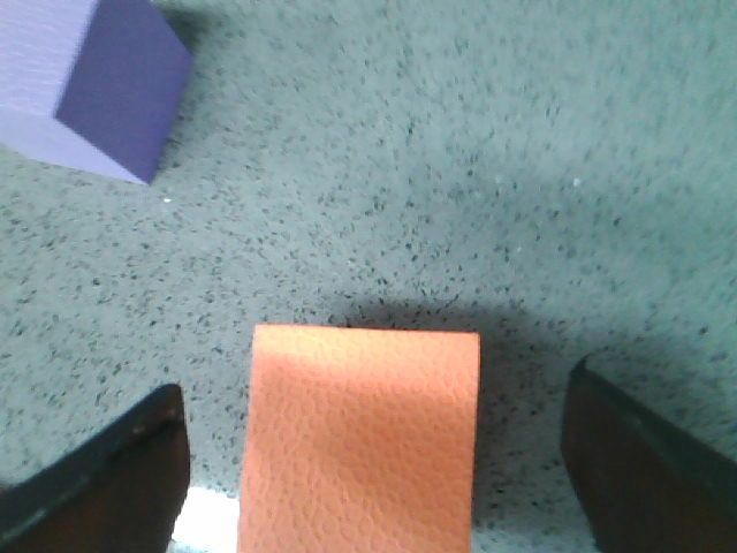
Prompt: If the wrist camera were aimed at the purple block @ (96, 69), which way should it pan to aim at the orange block @ (359, 463), right or left?
Response: Right

Prompt: If the gripper pushed the purple block @ (96, 69) sideways away from itself, which way would the purple block @ (96, 69) slide, left or right, from the camera's view?
Response: Left

